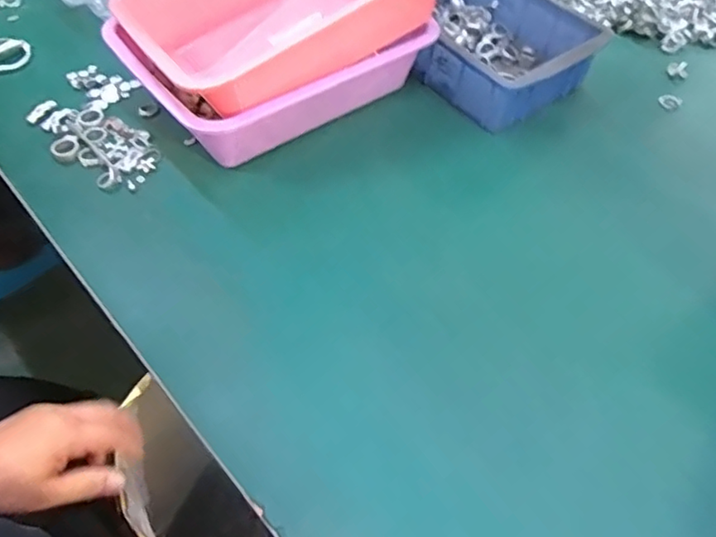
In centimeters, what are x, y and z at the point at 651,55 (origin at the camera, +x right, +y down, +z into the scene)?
(37.9, -27.5, 72.5)

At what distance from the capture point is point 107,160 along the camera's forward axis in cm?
55.9

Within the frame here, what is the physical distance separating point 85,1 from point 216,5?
17.6 centimetres

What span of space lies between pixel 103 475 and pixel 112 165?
0.29 metres

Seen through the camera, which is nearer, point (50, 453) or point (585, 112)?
point (50, 453)

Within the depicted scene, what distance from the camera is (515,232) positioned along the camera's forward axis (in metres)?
0.53

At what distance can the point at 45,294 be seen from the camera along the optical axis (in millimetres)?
1181

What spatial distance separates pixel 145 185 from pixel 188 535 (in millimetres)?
542

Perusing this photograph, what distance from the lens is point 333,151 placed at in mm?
561

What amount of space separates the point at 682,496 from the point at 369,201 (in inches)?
13.17

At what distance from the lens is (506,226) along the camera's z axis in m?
0.53

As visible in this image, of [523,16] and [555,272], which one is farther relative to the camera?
[523,16]

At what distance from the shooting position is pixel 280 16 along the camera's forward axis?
24.47 inches

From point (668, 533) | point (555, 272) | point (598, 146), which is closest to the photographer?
point (668, 533)

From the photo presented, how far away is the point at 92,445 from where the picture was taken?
1.434 feet

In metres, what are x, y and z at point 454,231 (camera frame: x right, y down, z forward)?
(0.089, -0.035, 0.522)

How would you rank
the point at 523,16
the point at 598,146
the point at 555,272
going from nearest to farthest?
1. the point at 555,272
2. the point at 598,146
3. the point at 523,16

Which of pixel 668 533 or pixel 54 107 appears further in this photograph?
pixel 54 107

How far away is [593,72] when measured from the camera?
2.251 ft

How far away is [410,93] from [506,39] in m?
0.16

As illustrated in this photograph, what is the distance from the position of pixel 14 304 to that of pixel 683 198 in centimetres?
121.5

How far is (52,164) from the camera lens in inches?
22.31

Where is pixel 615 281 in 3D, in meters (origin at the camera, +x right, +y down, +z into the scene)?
(0.229, 0.011, 0.504)
